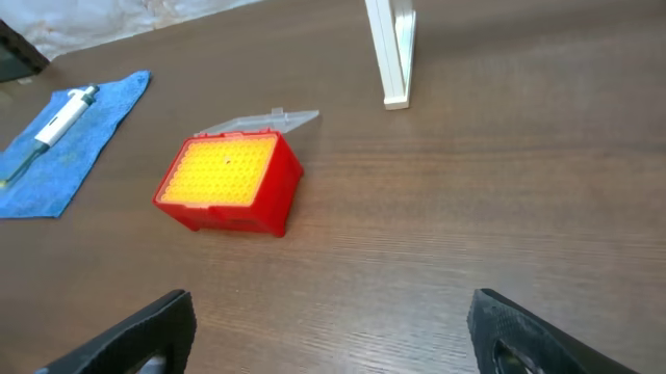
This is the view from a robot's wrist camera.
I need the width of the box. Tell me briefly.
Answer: 13.9 cm wide.
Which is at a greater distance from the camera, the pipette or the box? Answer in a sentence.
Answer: That would be the pipette.
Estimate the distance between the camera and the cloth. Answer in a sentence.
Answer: The camera is 58.0 cm from the cloth.
